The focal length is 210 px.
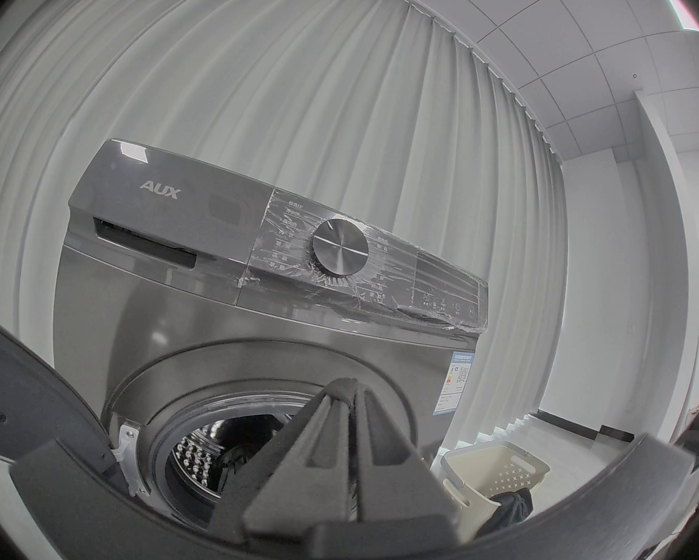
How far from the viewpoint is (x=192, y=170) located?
0.534 feet

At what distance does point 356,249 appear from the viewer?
0.216 metres

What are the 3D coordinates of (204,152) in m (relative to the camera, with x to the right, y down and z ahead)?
(-0.445, -0.388, 0.509)

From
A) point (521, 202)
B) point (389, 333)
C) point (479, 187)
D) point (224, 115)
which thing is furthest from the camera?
point (521, 202)

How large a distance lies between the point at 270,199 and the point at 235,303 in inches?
4.20

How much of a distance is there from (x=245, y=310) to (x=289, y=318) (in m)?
0.043

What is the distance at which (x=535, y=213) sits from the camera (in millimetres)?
1224

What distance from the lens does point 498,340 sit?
1.039 m

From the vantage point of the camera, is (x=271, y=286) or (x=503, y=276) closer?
(x=271, y=286)

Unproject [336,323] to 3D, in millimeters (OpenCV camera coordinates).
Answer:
(-14, 46, 224)

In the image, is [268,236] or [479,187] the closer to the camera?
[268,236]

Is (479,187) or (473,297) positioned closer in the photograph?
(473,297)

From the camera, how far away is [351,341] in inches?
9.17

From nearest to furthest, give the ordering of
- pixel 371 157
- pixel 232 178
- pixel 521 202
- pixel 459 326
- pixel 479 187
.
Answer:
pixel 232 178 < pixel 459 326 < pixel 371 157 < pixel 479 187 < pixel 521 202

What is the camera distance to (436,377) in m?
0.293

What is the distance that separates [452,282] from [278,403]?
279 millimetres

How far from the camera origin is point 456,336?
0.997 ft

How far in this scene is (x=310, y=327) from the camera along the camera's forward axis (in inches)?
8.41

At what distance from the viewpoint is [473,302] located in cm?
31.6

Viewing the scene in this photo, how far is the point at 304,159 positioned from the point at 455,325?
0.666m

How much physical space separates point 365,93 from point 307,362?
40.05 inches

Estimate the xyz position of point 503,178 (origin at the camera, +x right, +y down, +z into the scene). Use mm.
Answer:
(916, -591, 1022)

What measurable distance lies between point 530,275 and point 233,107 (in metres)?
1.808
